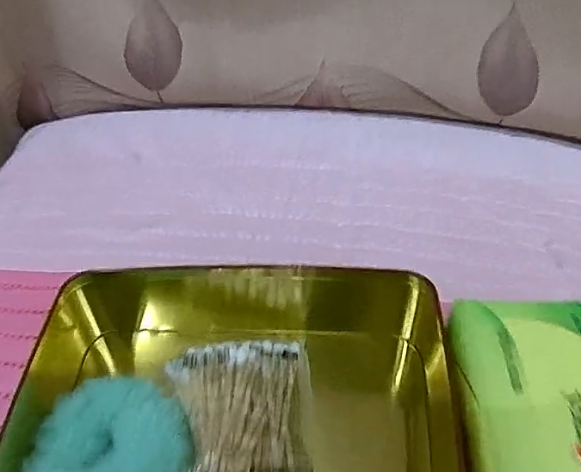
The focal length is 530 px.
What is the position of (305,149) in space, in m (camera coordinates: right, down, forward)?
(0.012, -0.067, 0.405)

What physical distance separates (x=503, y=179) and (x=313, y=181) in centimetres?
14.4

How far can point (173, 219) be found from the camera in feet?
1.150

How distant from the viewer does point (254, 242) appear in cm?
32.9

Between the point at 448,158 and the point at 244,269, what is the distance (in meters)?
0.225

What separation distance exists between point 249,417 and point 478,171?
26.9cm

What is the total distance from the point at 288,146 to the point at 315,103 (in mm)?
63

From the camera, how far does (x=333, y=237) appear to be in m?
0.330

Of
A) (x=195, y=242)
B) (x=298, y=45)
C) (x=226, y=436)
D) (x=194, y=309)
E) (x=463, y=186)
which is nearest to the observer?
(x=226, y=436)

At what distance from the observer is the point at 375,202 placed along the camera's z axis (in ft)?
1.164

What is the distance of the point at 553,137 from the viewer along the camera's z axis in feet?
1.388

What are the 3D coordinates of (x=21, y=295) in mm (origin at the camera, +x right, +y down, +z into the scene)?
(-169, 32, 303)

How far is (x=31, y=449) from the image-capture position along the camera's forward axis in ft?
0.617

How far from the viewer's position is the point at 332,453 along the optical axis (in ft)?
0.718

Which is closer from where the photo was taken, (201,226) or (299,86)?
(201,226)

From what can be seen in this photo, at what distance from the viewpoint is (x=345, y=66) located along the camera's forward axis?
42.4 cm

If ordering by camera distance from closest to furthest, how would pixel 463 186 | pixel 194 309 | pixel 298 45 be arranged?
pixel 194 309 → pixel 463 186 → pixel 298 45

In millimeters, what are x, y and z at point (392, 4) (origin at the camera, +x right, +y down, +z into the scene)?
(85, -186, 388)

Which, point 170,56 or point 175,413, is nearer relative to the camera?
point 175,413

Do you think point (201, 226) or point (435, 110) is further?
point (435, 110)

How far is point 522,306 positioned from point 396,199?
16.7 cm

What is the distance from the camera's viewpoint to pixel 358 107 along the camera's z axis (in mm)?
441

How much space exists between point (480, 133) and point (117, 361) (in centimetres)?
33.6
